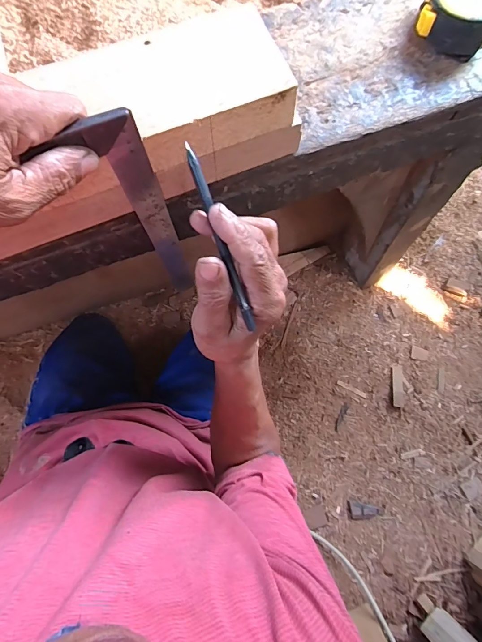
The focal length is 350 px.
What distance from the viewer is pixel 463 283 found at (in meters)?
0.85

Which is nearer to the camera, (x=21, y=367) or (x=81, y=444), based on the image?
(x=81, y=444)

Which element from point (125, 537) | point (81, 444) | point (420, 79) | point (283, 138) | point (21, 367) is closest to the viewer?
point (125, 537)

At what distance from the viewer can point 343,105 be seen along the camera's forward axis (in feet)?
1.11

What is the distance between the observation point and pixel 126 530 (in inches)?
10.87

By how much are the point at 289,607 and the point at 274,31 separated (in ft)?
1.66

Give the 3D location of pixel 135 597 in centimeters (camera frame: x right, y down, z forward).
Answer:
(-6.9, 18.1, 23.0)

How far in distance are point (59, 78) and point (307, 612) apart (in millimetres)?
416

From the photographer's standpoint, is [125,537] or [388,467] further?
[388,467]

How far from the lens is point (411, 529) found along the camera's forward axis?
71.9 centimetres

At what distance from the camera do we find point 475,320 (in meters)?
0.84

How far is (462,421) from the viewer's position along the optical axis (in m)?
0.77

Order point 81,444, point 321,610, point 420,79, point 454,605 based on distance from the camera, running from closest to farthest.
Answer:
point 321,610 → point 420,79 → point 81,444 → point 454,605

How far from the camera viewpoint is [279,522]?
0.33 m

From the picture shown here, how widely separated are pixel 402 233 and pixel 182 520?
0.57 m

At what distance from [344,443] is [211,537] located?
574 mm

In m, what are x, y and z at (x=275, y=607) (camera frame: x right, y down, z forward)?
(0.022, 0.187, 0.229)

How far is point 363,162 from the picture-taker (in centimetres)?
37.9

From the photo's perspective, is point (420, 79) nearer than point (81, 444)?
Yes

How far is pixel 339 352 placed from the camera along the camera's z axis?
862 millimetres

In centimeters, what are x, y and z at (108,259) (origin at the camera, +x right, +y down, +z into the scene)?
(-14.0, -6.5, 37.2)

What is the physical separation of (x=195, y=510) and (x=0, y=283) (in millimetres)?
292

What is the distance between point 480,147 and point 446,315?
0.51 metres
